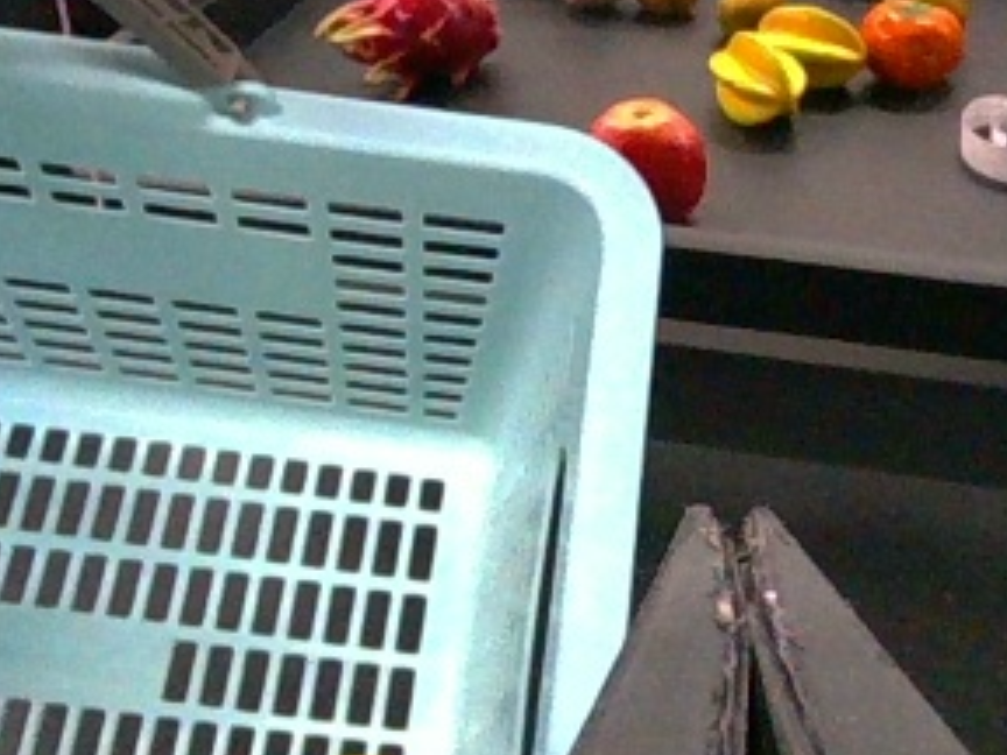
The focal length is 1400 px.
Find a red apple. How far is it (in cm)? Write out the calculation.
Location: (645, 127)
Edges: (620, 102), (700, 194)
Apparent span = sqrt((700 - 620)^2 + (194 - 102)^2) = 122 px
Physical span: about 8.7 cm
Distance from the camera = focal length * physical span / apparent span = 1400 * 8.7 / 122 = 99.8 cm
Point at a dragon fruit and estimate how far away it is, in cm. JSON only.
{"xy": [421, 29], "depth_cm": 114.7}
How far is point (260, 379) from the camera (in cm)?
51.5
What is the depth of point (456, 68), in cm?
117.7
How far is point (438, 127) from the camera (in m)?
0.41
